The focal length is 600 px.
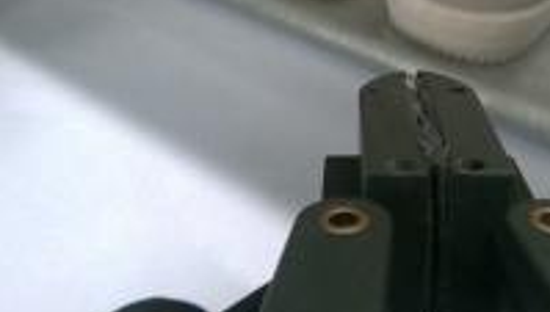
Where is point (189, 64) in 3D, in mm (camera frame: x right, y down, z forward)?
(-30, -33, 219)

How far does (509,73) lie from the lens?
196mm

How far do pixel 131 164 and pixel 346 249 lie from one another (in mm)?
142

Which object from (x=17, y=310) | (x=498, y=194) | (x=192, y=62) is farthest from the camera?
(x=192, y=62)

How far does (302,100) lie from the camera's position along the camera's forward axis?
0.202 m

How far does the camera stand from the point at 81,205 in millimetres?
190

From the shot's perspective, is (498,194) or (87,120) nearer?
(498,194)

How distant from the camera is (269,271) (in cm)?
16.9

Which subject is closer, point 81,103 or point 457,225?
point 457,225

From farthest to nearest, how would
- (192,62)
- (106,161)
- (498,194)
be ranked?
(192,62), (106,161), (498,194)

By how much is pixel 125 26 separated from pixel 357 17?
0.089 m

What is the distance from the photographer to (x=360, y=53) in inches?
8.16

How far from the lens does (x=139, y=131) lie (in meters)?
0.204

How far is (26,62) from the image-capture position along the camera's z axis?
231 mm

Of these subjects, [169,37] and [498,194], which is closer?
[498,194]

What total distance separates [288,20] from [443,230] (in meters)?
0.160

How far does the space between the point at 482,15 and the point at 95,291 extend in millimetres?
140

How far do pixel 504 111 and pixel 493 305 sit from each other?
124 millimetres

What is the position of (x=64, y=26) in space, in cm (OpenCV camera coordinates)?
(-8.0, -5.1, 24.0)

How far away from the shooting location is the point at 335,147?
0.189 metres

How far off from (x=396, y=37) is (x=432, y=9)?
24 millimetres

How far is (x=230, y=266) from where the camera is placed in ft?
0.561

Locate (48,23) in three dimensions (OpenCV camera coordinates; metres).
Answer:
(-0.087, -0.052, 0.242)
